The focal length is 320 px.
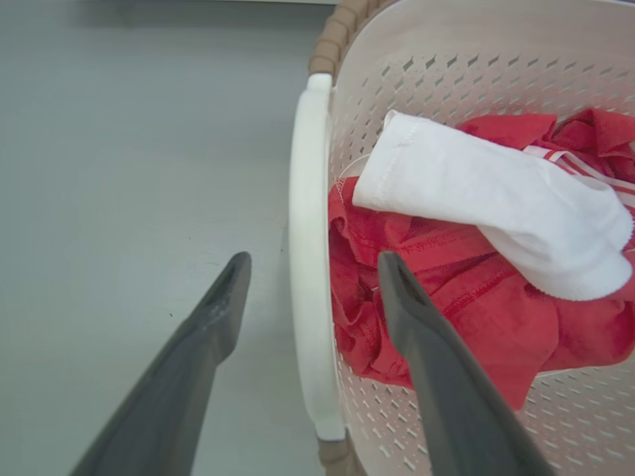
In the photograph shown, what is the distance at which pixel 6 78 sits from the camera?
10.65 inches

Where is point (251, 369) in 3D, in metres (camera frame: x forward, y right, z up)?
(0.255, -0.053, -0.106)

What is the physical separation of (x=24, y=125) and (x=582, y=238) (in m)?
0.394

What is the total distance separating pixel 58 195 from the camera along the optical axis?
0.261 m

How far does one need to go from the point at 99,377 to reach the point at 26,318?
7.5 cm

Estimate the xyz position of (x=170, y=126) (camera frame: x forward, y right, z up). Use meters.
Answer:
(0.281, -0.128, 0.097)

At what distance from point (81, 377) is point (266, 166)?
0.740 feet

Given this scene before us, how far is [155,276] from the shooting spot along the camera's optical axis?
0.258m

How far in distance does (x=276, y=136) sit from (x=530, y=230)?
0.222 meters

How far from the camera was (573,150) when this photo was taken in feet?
0.672

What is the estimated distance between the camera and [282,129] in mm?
290

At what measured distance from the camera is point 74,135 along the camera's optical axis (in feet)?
0.888

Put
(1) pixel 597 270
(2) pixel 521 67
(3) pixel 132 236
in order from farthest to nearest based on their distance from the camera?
(3) pixel 132 236, (2) pixel 521 67, (1) pixel 597 270

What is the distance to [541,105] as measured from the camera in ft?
0.656

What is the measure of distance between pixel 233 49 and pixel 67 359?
29.6 cm

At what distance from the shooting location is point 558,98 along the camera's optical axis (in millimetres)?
194

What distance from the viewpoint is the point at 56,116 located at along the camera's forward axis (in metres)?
0.271

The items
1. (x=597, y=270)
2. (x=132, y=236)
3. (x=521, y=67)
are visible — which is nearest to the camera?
(x=597, y=270)

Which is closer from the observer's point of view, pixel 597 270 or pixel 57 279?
pixel 597 270

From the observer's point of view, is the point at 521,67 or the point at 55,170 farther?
the point at 55,170

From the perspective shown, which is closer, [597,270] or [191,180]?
[597,270]

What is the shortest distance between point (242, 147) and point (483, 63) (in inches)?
7.48

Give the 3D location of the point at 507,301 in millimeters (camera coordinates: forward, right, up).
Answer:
(143, 85, -28)
